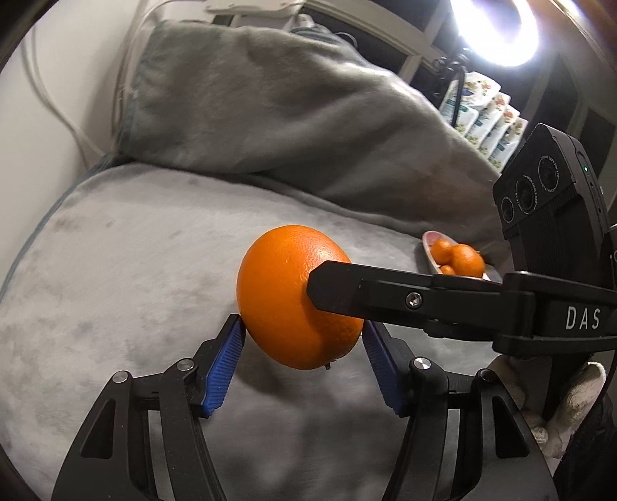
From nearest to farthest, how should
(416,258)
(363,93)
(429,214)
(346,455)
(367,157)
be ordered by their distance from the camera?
1. (346,455)
2. (363,93)
3. (367,157)
4. (416,258)
5. (429,214)

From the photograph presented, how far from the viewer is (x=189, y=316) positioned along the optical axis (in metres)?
0.143

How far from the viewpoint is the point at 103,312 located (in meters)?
0.113

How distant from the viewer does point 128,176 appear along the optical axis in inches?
8.14

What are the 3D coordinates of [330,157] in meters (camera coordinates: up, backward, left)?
(0.125, -0.282, -0.034)

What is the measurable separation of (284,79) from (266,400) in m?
0.287

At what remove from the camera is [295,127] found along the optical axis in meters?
0.238

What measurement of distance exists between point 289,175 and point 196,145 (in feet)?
0.415

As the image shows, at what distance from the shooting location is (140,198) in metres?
0.196

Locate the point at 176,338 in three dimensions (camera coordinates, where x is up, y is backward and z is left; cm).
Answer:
(-5.2, -12.8, 8.1)

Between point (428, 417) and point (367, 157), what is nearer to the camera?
point (428, 417)

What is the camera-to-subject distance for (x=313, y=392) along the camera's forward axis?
0.138 metres

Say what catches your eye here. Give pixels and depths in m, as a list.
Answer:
- grey cushion (116,278): 0.135 m

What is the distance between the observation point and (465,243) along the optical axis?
41.3 centimetres

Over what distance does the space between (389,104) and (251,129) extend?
6.63 inches

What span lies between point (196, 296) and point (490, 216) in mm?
520

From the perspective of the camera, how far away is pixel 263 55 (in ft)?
0.603

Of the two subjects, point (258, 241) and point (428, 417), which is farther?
point (258, 241)
